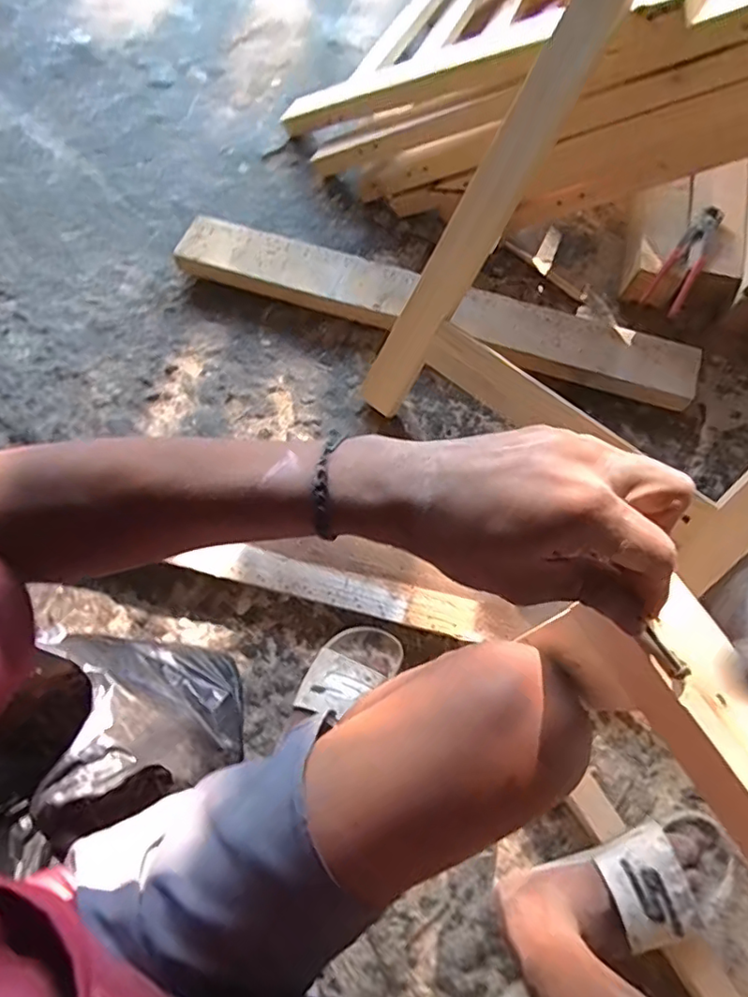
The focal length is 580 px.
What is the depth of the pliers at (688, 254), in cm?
92.6
